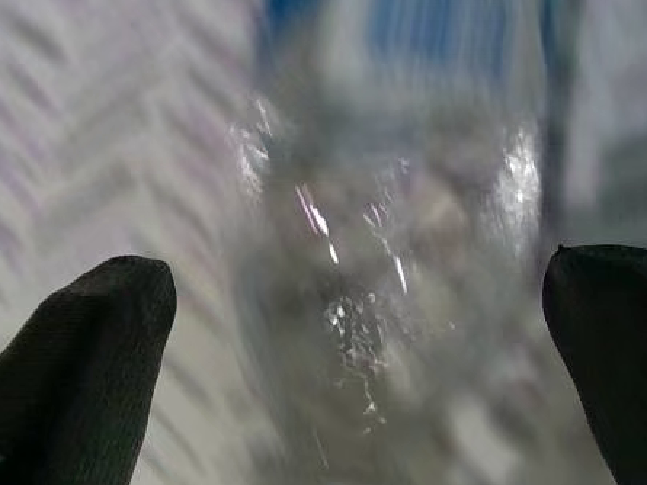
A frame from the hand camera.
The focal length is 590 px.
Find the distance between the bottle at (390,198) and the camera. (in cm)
13.2 cm.
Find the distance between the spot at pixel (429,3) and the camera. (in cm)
12.9 cm.
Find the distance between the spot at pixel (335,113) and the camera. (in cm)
13.7 cm.
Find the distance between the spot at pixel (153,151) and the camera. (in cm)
15.2 cm.
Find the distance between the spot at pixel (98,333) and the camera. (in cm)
7.3 cm.
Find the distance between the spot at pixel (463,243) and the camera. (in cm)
12.8 cm.
